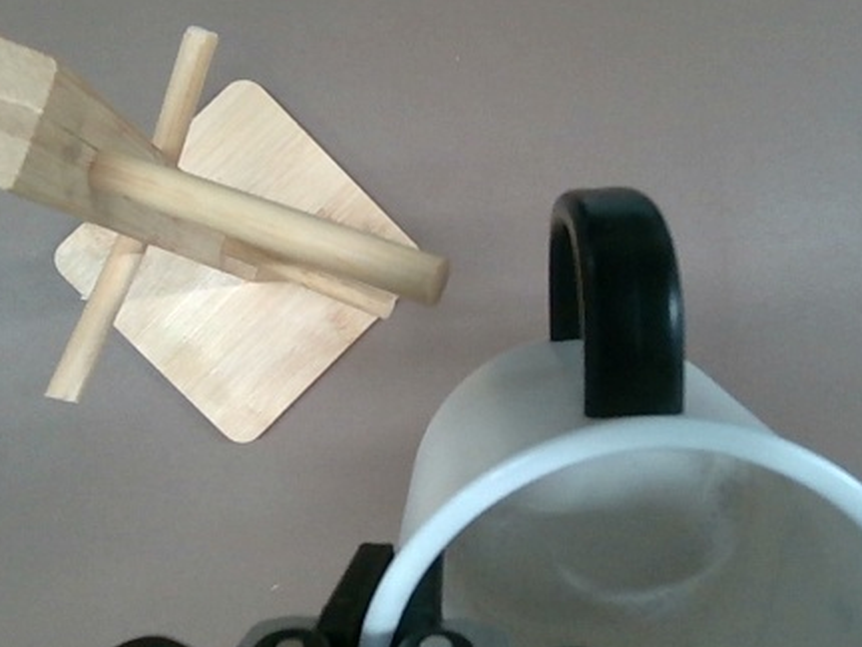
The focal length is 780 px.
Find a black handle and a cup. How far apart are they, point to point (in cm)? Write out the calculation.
Black handle: at (613, 262), depth ≈ 11.9 cm
Cup: at (603, 502), depth ≈ 19.8 cm
Offset across the image ≈ 5.7 cm
Depth offset = 19.8 - 11.9 = 7.9 cm
Distance = √(offset across the image² + depth offset²) = √(5.7² + 7.9²) = 9.7 cm
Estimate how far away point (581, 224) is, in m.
0.125
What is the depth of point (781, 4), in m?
0.507
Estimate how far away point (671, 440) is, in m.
0.115
